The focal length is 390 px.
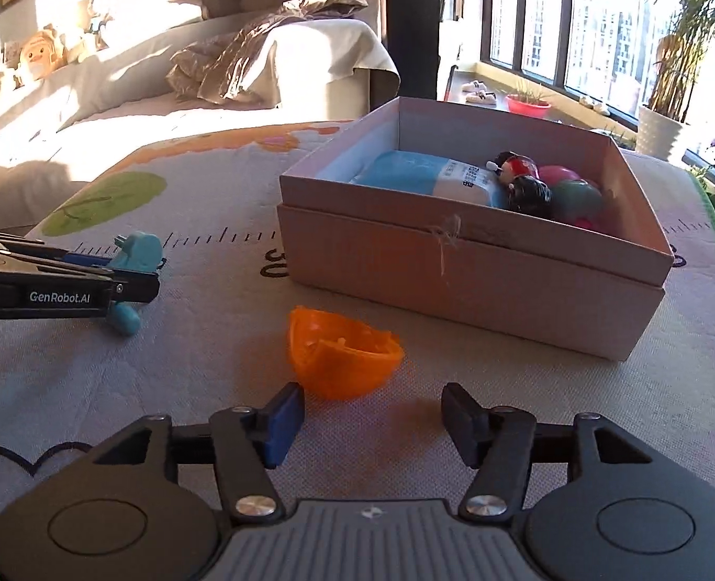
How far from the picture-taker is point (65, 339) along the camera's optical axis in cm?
20.1

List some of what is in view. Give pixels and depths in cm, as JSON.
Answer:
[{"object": "blanket", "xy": [272, 66], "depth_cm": 82.5}, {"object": "orange half-shell", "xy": [343, 351], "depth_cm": 13.2}, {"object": "open cardboard box", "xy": [471, 270], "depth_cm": 17.7}]

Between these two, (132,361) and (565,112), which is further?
(565,112)

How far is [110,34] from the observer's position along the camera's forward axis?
1110 millimetres

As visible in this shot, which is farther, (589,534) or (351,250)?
(351,250)

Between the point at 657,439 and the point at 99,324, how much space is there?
0.32m

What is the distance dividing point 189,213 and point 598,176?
359 mm

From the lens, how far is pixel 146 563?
1.52 inches

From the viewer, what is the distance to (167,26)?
115.2 centimetres

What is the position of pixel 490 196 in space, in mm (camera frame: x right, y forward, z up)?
(81, 224, 58)

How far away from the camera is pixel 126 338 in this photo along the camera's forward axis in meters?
0.20

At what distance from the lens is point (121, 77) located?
1200mm

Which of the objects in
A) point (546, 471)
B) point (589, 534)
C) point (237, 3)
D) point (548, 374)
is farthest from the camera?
point (237, 3)

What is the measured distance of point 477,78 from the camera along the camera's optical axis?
3.40 meters

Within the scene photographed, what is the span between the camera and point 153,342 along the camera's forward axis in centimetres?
20.0

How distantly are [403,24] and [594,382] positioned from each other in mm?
1407

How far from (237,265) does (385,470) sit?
167 mm

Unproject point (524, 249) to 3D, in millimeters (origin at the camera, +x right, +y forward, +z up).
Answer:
(73, 160, 18)
